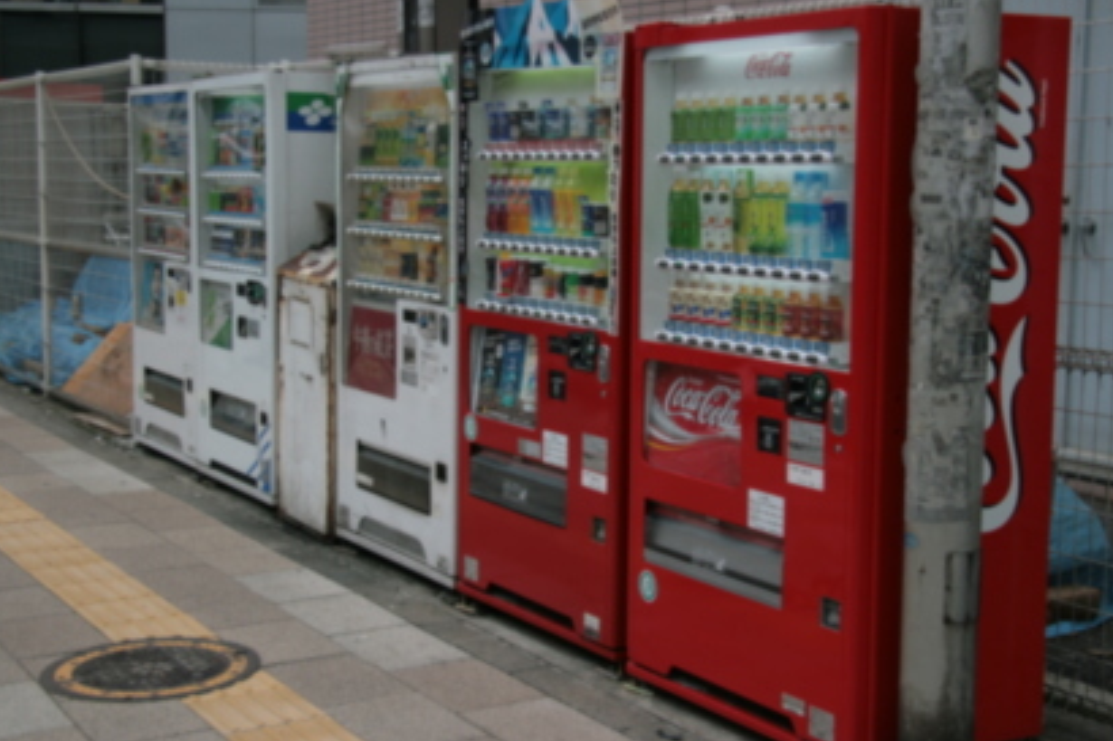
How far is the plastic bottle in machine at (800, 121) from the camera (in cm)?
528.5
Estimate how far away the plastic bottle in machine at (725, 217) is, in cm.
560.9
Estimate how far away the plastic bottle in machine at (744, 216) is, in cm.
555.9
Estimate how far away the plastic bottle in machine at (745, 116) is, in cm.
553.9
